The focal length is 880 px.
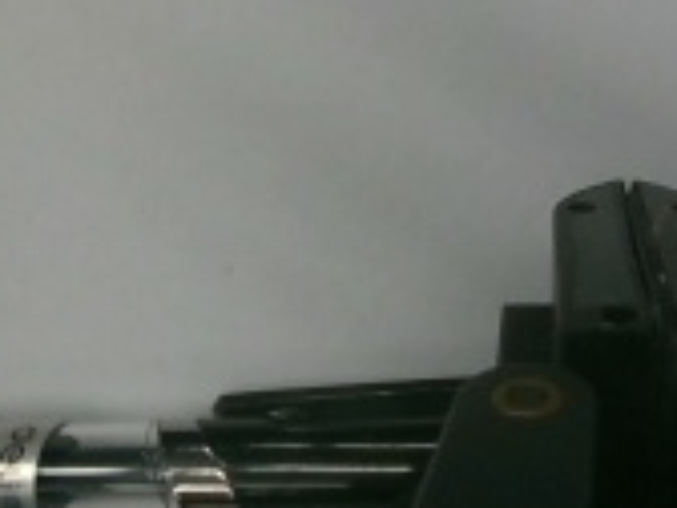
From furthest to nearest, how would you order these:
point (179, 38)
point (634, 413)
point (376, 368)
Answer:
point (179, 38) → point (376, 368) → point (634, 413)

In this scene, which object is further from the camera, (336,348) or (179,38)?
(179,38)

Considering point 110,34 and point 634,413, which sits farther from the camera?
point 110,34

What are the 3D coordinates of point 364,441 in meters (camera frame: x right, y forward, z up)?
(0.003, 0.088, -0.018)

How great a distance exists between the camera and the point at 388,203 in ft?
0.399

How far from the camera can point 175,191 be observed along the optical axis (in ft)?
0.422

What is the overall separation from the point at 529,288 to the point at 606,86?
0.111 feet

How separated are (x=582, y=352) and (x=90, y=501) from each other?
6.6 cm

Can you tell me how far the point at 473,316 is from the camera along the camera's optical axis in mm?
113

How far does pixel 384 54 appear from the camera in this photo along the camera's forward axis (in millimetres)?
130

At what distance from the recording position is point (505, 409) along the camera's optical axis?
0.231 feet

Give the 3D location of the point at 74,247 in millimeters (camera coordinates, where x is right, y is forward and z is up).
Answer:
(-34, 129, 1)

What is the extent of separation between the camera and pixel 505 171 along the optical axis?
0.120 m

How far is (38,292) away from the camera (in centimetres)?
12.7

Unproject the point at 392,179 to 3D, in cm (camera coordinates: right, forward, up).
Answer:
(0.8, 12.3, 1.0)

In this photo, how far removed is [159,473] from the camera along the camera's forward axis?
0.356 feet

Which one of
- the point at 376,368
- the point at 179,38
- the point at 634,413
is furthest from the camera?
the point at 179,38

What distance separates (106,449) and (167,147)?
0.042m

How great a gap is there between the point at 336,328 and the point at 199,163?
0.105 feet

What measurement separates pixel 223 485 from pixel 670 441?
0.043m

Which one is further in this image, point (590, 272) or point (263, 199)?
point (263, 199)

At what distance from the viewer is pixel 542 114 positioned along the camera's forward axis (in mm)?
122

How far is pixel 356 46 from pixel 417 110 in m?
0.015
